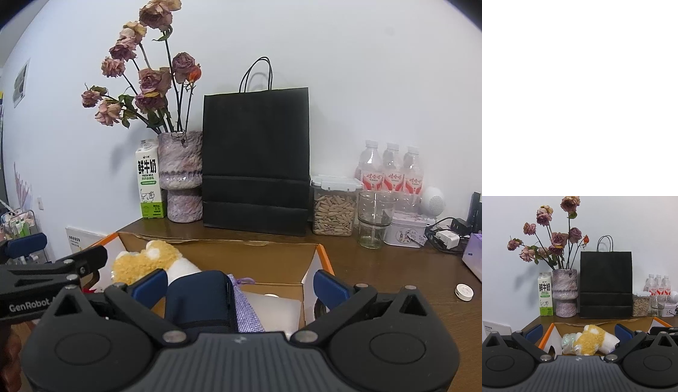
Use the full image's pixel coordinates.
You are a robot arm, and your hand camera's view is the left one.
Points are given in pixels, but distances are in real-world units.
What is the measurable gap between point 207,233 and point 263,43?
537 millimetres

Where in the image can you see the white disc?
(464, 291)

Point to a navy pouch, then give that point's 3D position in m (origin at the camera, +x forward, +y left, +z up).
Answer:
(201, 298), at (0.193, 0.036, -0.074)

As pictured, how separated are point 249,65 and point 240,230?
17.68 inches

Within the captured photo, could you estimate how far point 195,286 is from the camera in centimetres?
20.8

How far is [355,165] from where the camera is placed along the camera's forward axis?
0.524 metres

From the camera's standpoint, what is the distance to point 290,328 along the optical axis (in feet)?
0.644

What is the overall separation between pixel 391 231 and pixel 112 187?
950mm

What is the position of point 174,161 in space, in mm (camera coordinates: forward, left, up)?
(533, 166, 139)

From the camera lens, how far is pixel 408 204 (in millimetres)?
453

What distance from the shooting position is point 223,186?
52.9 centimetres

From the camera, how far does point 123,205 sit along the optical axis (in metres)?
0.806

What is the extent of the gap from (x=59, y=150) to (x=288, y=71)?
1.144 m

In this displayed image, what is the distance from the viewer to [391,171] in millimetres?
461

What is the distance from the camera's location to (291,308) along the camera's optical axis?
220mm

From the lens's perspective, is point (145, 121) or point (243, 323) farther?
point (145, 121)

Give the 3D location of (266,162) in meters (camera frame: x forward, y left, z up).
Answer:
(0.482, -0.056, 0.120)

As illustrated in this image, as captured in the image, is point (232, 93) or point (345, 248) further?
point (232, 93)

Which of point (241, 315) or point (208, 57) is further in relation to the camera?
point (208, 57)
